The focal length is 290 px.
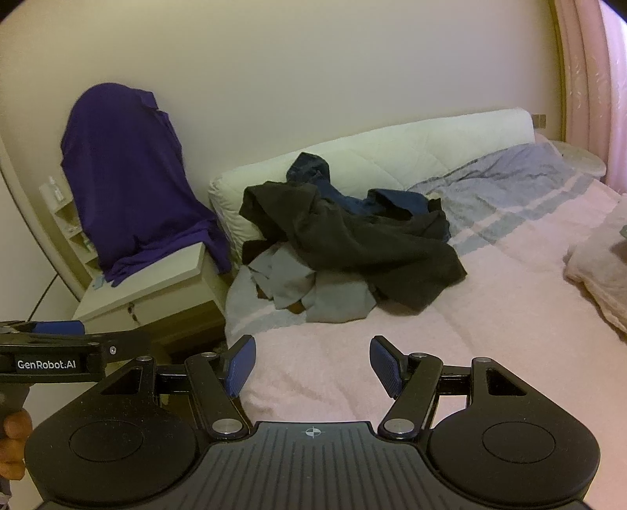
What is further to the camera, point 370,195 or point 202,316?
point 202,316

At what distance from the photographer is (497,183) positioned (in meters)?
0.903

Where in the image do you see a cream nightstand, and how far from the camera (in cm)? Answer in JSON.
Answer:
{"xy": [157, 290], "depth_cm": 82.7}

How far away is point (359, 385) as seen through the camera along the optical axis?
1.738ft

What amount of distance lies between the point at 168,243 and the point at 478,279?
98.9 cm

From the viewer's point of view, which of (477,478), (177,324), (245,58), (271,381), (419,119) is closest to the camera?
(477,478)

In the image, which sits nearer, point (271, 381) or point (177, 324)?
point (271, 381)

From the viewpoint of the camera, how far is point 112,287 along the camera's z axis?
34.45 inches

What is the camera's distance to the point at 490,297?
0.594 m

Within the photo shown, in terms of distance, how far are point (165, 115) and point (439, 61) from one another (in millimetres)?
1101

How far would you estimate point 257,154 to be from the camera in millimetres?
995

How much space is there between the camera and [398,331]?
1.979 ft

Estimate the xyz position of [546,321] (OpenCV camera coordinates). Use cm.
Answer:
(53.7, 11.4, 48.9)

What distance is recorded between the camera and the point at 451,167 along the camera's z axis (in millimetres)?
965

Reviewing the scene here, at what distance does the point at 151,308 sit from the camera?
855mm

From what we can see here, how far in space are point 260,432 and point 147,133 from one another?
3.483ft

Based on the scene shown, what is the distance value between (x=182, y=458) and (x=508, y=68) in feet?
5.720

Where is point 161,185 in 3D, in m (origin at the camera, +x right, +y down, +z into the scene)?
(-0.517, -0.300, 0.913)

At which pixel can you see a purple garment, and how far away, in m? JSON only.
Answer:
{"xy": [129, 188], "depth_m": 0.867}
